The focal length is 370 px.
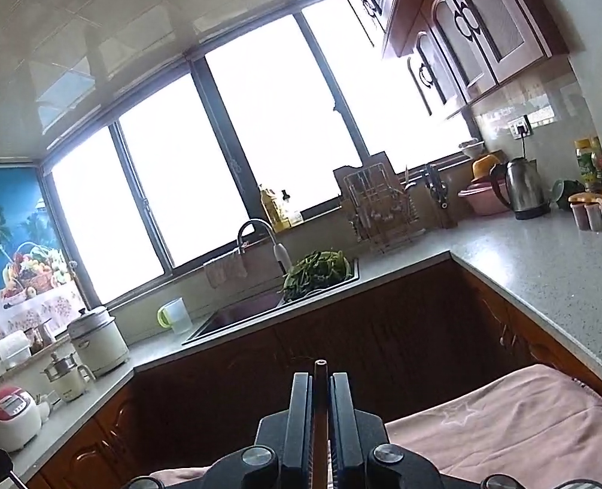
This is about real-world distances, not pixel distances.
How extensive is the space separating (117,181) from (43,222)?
0.623 meters

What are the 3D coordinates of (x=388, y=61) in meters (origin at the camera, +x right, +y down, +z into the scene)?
(0.453, -0.992, 1.772)

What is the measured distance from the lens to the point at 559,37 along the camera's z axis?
0.564m

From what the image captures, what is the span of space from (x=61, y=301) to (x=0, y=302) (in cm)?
50.2

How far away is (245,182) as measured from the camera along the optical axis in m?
2.067

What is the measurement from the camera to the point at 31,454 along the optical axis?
2.796ft

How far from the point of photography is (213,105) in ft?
6.688

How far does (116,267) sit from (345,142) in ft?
5.448

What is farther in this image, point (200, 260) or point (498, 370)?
point (200, 260)

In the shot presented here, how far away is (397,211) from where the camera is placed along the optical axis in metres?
1.614

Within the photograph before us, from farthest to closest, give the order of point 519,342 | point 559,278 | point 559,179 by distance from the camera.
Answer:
point 559,179 → point 519,342 → point 559,278

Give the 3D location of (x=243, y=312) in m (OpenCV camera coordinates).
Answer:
(-0.275, 0.323, 1.731)

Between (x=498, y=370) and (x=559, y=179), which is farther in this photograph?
(x=559, y=179)

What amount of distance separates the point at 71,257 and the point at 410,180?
222.6 centimetres

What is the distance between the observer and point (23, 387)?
1.330m

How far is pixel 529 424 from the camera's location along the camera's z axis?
388 millimetres

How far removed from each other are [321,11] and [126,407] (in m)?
2.319

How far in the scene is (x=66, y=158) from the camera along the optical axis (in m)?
2.209

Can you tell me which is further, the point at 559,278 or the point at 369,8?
the point at 369,8

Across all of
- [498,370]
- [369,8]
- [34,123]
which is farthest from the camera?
[34,123]

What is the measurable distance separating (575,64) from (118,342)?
6.780ft

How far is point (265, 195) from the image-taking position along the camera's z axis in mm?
1891

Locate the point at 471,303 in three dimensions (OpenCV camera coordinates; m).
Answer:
(0.579, 0.189, 1.145)
